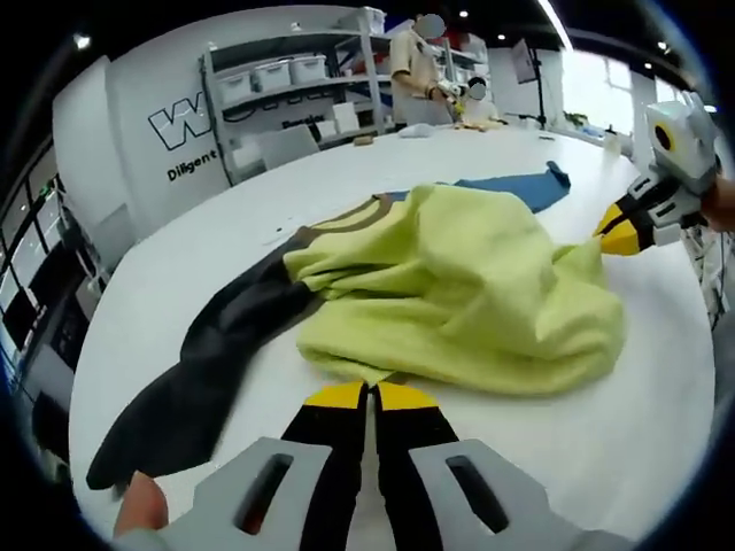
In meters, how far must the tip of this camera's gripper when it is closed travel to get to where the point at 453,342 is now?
0.052

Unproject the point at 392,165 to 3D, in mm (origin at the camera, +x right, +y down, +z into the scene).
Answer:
(42, -236, 489)

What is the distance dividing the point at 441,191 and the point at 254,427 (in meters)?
0.200

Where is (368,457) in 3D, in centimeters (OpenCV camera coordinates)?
(-0.3, 9.7, 10.3)

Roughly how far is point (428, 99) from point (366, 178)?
1.023 m

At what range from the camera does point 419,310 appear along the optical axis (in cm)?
15.0

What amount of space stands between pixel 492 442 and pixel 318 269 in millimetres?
174

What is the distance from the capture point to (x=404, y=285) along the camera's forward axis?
16.5cm

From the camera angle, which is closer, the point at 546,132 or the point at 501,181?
the point at 501,181

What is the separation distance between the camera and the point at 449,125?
3.377 feet

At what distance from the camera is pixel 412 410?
0.263ft

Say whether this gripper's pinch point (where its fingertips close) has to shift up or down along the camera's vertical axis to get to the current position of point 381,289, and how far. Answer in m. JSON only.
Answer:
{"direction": "up", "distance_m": 0.040}

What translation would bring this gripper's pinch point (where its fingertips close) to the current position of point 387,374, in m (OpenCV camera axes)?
(0.011, 0.008, 0.012)

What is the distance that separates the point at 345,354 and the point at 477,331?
0.078 meters

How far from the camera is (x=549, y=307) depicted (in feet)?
0.366

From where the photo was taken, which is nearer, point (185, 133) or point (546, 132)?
point (546, 132)

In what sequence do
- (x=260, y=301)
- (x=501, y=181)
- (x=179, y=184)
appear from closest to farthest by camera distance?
(x=260, y=301) < (x=501, y=181) < (x=179, y=184)

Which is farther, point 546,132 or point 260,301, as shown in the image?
point 546,132

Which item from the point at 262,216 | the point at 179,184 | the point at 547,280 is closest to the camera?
the point at 547,280

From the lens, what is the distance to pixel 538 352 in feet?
0.332

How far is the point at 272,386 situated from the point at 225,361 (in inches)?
1.48

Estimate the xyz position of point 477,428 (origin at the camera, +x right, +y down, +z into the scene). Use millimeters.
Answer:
(57, 84, 105)

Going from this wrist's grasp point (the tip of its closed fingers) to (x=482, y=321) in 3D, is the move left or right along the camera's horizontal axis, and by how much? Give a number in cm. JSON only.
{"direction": "right", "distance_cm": 5.9}

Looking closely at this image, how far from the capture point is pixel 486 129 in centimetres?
90.5

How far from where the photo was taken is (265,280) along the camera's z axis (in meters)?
0.187

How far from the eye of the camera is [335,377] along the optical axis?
0.484 feet

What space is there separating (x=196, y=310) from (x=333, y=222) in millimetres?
203
